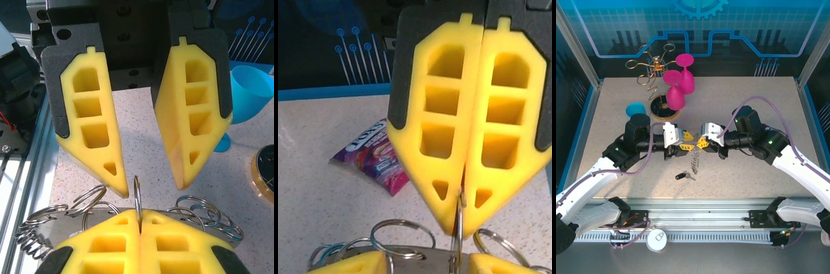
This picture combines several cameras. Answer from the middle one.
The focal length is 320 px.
Camera view: the candy packet @ 375,155 left or right of the gripper?

left

what depth is the candy packet @ 375,155 at
Give it in centimeters.

52.8

